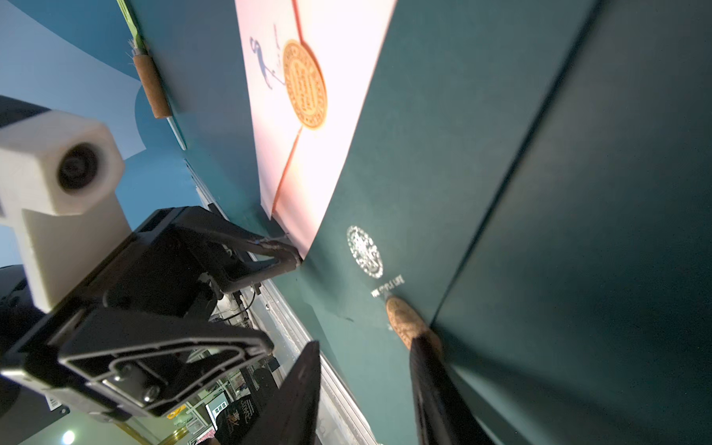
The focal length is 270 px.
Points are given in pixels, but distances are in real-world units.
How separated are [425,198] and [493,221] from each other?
0.64 inches

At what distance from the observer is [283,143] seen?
123 mm

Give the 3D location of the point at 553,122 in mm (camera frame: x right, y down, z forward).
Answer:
(30, -14, 39)

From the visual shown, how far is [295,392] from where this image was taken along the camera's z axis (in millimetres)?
79

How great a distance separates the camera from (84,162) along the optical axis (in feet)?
0.40

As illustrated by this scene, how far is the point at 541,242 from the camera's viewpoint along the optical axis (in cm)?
4.8

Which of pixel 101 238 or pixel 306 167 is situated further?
pixel 101 238

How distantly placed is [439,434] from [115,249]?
18.2cm

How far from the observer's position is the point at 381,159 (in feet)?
0.23

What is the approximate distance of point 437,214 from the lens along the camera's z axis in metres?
0.06

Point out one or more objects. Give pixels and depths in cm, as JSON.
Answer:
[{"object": "silver emblem", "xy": [364, 251], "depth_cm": 9.9}]

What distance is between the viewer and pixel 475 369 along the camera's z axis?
0.256 ft

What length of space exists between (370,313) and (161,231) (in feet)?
0.45

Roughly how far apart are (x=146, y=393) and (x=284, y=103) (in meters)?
0.15

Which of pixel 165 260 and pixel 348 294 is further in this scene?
pixel 165 260

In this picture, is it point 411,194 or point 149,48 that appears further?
point 149,48

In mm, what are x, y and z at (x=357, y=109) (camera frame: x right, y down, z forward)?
(0, -29, 71)

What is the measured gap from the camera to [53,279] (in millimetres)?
125
